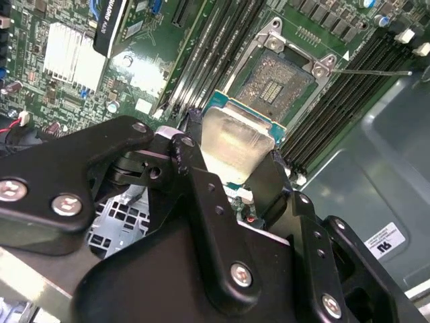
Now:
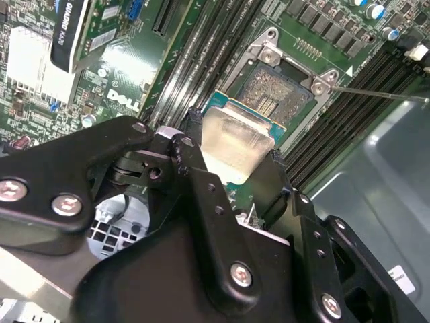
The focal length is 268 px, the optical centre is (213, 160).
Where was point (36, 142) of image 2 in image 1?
[65, 128]
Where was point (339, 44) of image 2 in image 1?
[336, 31]
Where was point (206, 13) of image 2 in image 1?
[218, 6]
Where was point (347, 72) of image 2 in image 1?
[343, 56]
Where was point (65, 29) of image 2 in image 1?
[107, 20]
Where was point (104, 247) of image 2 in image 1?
[125, 225]
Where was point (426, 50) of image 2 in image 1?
[413, 33]
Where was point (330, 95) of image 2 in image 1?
[329, 78]
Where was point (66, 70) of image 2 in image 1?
[105, 55]
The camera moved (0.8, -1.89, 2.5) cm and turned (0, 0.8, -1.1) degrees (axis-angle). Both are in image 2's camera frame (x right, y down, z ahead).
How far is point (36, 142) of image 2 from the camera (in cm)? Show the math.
In image 1: (65, 128)
Lens distortion: small
Without the rotation = (65, 128) rotated by (0, -0.8, 1.1) degrees = (61, 125)
Shift in x = 61 − 36 = 25 px
Pixels from centre = 61 − 213 = -152 px
Depth = (focal length × move right − pixels from centre × move ahead) ÷ shift = (268 × 0.8 − (-152) × 2.5) ÷ 25 = (214.4 − (-380)) ÷ 25 = 594.4 ÷ 25 = 23.8 cm
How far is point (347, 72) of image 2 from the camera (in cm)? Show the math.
In image 1: (343, 56)
Lens distortion: small
Without the rotation = (343, 56) rotated by (0, -0.8, 1.1) degrees = (340, 59)
Shift in y = 59 − 72 = -13 px
Pixels from centre = 59 − 160 = -101 px
Depth = (focal length × move down − pixels from centre × move ahead) ÷ shift = (268 × (-1.89) − (-101) × 2.5) ÷ (-13) = (-506.52 − (-252.5)) ÷ (-13) = -254.02 ÷ (-13) = 19.5 cm
